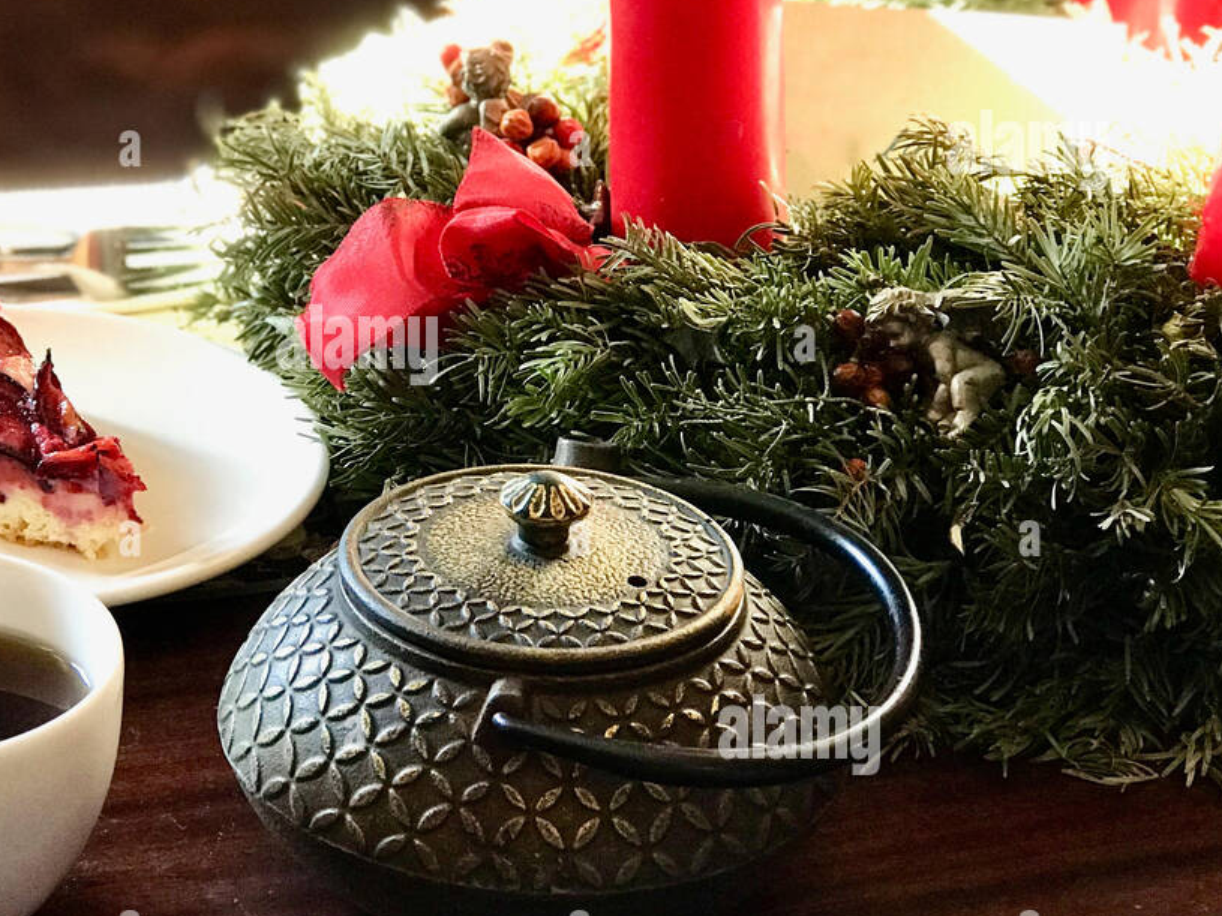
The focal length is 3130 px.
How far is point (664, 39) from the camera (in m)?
0.878
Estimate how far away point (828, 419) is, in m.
0.822
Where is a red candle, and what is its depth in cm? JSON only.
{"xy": [696, 77], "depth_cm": 88.0}
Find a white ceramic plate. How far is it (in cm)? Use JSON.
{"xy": [120, 384], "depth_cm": 98.9}
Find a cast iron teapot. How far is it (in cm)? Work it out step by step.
Location: (552, 702)
Edge pixels: (225, 738), (915, 667)
Size in the image = sqrt((915 - 225)^2 + (738 - 667)^2) = 694 px
True size: about 15.6 cm
Depth = focal length * true size / size in the image = 3130 * 15.6 / 694 = 70.4 cm
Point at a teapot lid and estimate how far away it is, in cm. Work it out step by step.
Location: (545, 571)
Edge pixels: (338, 552), (739, 586)
Size in the image = sqrt((739 - 338)^2 + (586 - 552)^2) = 402 px
True size: about 9.2 cm
Depth = focal length * true size / size in the image = 3130 * 9.2 / 402 = 71.6 cm
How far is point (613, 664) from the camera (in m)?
0.698
